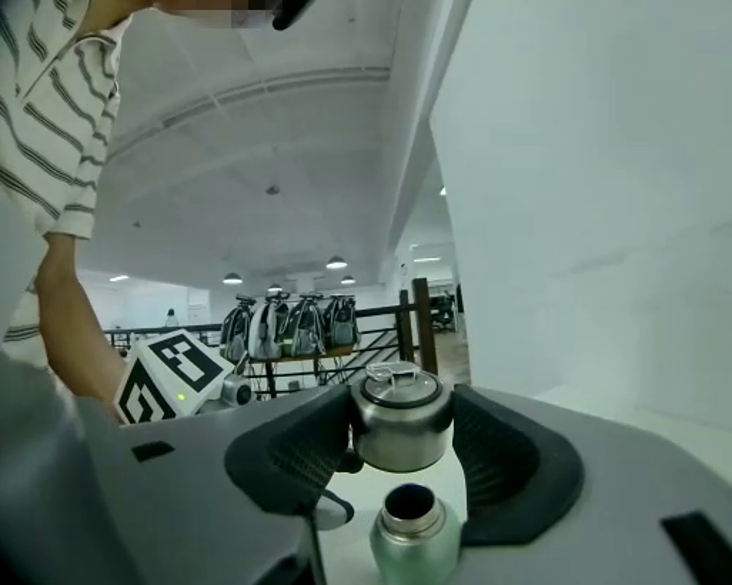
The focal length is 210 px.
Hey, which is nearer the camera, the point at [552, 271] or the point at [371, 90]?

The point at [552, 271]

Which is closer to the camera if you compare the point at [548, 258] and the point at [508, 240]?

The point at [548, 258]

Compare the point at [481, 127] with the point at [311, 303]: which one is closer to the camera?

The point at [481, 127]

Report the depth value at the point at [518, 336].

58.8 cm

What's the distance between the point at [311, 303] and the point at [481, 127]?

151.4 cm

